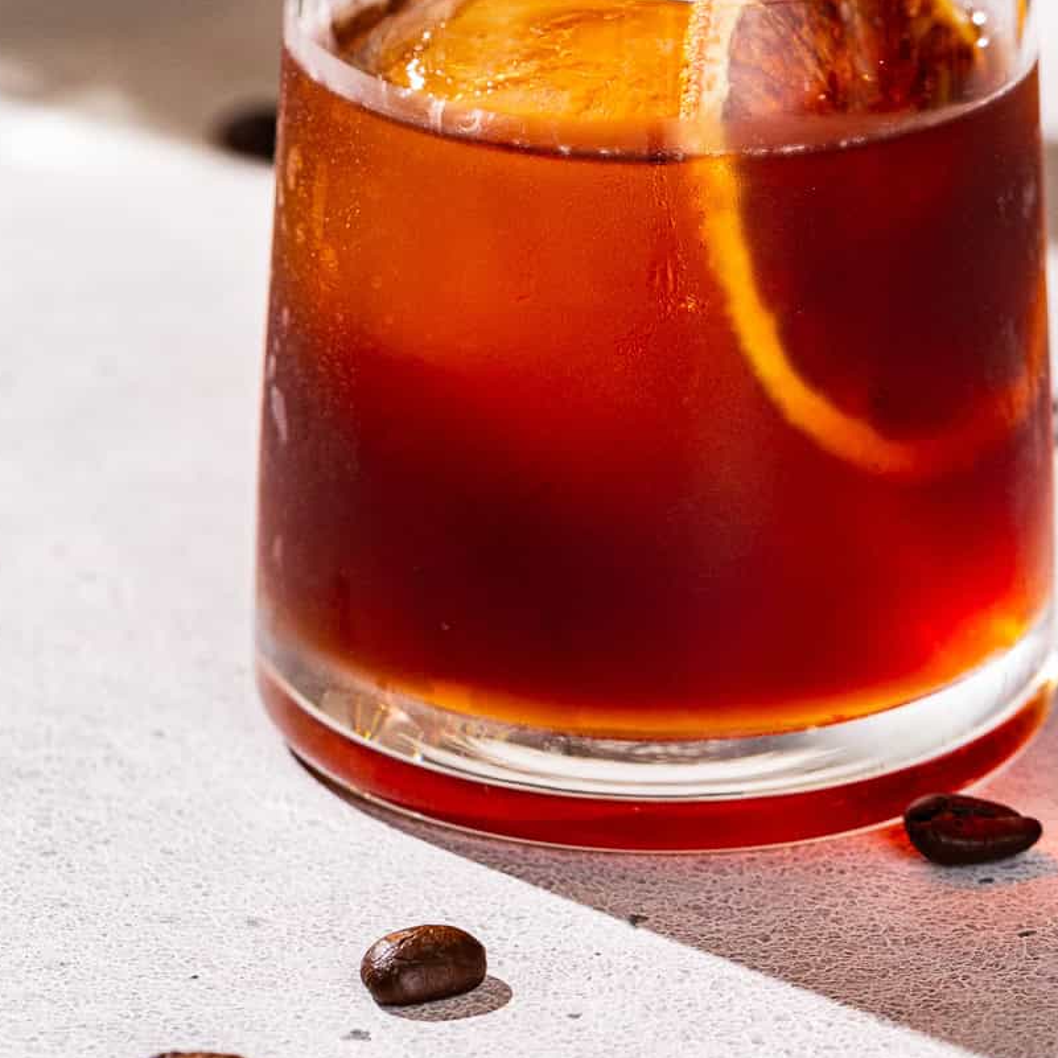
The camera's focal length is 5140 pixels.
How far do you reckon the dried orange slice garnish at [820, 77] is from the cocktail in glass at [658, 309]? ~1.1 inches
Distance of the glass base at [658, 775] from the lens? ~20.3 inches
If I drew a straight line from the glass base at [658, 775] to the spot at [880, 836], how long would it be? ~1.0 inches
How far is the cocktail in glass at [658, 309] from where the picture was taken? ~19.9 inches
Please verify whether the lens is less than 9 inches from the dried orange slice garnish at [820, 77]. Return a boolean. False
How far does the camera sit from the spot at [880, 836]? ~20.7 inches
